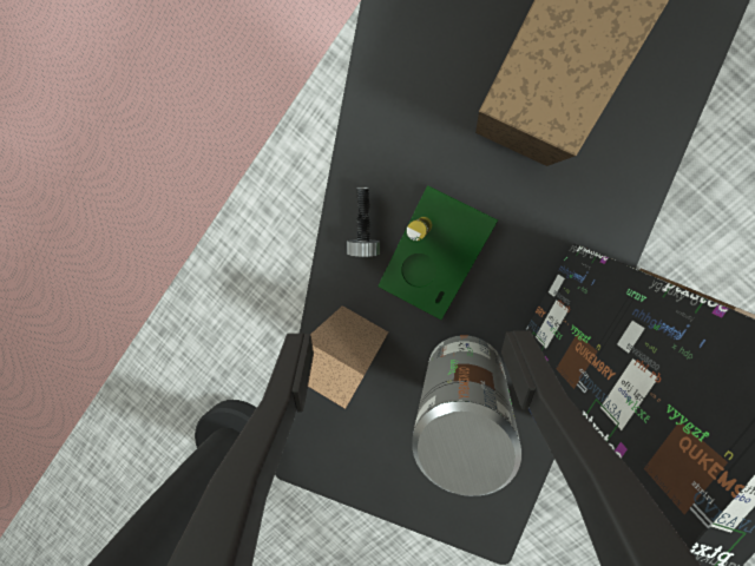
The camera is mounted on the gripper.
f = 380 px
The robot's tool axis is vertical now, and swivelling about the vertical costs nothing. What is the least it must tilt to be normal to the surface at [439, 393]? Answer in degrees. 90
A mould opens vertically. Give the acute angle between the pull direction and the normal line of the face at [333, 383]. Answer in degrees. 0
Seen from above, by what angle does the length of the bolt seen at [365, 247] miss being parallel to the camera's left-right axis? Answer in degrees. 89
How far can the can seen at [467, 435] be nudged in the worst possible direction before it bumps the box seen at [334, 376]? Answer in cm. 4.4
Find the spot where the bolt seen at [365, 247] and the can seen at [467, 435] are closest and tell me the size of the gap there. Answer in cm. 9.6
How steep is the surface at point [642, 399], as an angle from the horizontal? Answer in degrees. 75
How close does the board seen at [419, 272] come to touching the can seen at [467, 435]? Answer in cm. 1.8
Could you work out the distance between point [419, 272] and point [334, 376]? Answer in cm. 11.8
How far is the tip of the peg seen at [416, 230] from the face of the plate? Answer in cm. 5.0
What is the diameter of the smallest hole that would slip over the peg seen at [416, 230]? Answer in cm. 1.4
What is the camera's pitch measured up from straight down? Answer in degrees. 18
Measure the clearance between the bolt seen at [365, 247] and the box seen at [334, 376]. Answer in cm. 5.3
